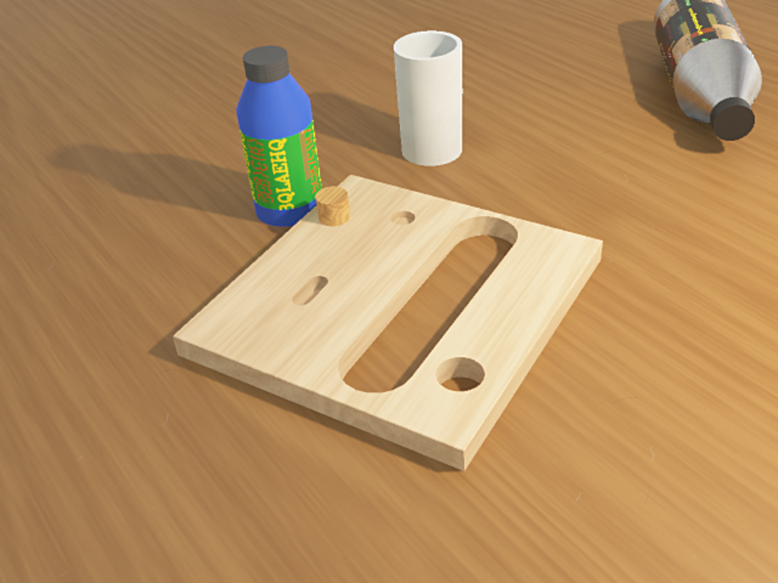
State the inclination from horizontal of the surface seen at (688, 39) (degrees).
40
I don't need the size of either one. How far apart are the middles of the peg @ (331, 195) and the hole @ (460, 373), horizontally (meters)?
0.18
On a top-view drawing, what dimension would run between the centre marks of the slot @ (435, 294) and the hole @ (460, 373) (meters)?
0.07
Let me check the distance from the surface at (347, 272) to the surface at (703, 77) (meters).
0.33
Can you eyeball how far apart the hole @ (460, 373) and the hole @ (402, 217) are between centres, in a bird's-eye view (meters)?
0.16
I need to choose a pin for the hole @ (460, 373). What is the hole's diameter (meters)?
0.03
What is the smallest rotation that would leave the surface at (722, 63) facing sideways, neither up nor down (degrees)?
62
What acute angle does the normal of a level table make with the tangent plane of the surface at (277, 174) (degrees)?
0
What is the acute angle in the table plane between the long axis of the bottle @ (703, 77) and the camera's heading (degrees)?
8
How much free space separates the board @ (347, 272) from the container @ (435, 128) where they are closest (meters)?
0.06
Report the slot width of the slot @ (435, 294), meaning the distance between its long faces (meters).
0.05
